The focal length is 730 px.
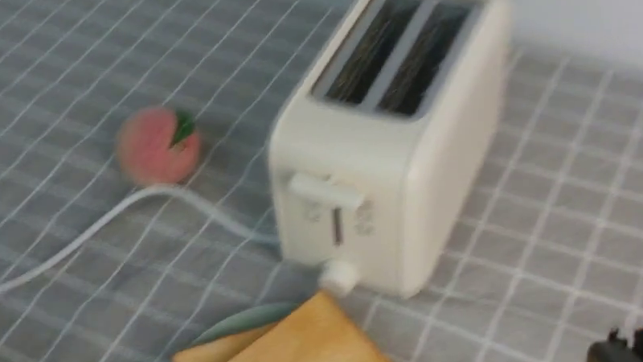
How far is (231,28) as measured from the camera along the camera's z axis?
0.864 m

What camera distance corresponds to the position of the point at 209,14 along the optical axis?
0.889m

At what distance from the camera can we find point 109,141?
2.470ft

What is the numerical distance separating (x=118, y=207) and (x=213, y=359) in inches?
8.33

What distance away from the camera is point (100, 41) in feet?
2.867

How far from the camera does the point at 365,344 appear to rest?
0.514m

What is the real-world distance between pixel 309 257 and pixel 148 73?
1.126 ft

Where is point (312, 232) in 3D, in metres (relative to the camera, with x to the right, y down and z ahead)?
(-0.007, 0.040, 0.562)

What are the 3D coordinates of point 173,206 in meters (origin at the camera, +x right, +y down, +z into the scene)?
(-0.138, 0.024, 0.681)

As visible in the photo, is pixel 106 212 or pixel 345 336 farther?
pixel 106 212

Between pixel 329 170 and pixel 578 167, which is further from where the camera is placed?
pixel 578 167

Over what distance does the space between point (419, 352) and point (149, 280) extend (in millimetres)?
237

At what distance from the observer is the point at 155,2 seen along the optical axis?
3.004 feet

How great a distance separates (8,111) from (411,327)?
0.510 m

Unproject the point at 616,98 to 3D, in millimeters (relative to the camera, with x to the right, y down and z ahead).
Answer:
(290, -81, 720)

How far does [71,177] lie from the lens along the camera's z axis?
724 millimetres

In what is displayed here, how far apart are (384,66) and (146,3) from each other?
0.474 m

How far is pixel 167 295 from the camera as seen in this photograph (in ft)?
2.009

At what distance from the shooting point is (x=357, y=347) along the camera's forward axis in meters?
0.513

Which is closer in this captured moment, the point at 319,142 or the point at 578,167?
the point at 319,142

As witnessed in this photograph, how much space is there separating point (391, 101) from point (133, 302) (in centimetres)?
27.8
